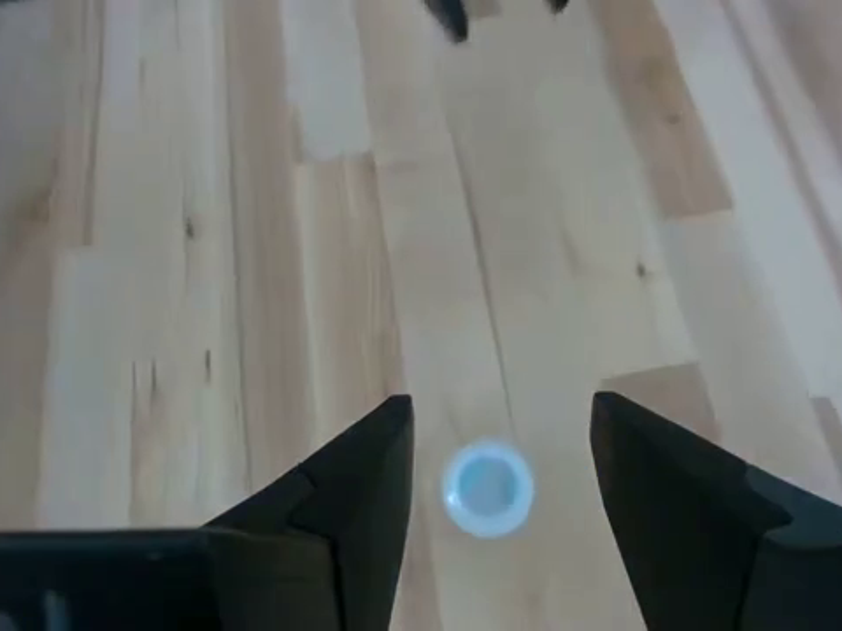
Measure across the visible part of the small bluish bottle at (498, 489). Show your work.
Actual span: about 3.1 cm
Opposite edges: (441, 489), (534, 489)
Span in the image = 534 - 441 = 93 px
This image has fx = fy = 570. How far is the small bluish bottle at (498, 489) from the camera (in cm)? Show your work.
Depth = focal length * actual span / span in the image = 570 * 3.1 / 93 = 19.0 cm
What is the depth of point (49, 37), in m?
0.351
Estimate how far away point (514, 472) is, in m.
0.191
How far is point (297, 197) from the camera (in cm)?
30.2
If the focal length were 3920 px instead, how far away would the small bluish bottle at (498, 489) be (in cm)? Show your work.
Depth = focal length * actual span / span in the image = 3920 * 3.1 / 93 = 130.7 cm
